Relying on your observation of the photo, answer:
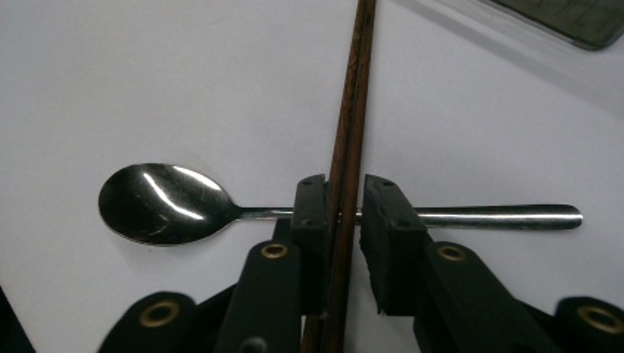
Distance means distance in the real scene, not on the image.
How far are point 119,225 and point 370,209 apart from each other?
10.0 centimetres

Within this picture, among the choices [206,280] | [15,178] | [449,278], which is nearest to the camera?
[449,278]

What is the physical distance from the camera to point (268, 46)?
0.179 meters

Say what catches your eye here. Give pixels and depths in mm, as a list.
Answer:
- spoon [167,203]: 131 mm
- chopsticks [351,111]: 151 mm

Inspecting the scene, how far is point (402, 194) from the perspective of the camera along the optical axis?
0.283 feet

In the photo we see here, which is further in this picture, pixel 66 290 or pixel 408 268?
pixel 66 290

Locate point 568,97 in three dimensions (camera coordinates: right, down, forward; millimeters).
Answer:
(116, -36, 143)

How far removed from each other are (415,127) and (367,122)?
0.072 feet

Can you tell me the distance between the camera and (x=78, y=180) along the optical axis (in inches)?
6.04

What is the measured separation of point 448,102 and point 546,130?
0.042 m

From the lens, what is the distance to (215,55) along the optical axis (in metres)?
0.181

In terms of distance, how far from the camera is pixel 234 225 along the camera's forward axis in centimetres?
13.4

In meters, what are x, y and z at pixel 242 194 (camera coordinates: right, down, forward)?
(-0.031, 0.008, 0.140)

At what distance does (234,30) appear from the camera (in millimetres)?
188

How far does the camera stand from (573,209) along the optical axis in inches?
4.74

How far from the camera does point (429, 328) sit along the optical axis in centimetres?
6.5

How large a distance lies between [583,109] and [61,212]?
240 millimetres

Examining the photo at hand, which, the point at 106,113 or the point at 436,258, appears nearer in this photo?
the point at 436,258
